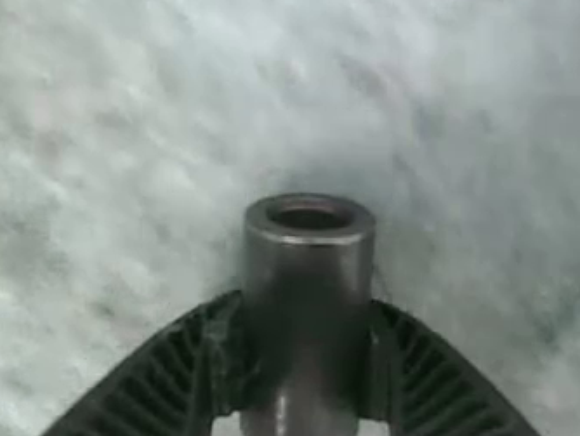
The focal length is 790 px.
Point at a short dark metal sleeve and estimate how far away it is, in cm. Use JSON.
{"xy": [306, 299], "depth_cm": 10.7}
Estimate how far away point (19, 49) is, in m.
0.131
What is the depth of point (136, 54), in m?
0.132
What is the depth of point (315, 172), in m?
0.136
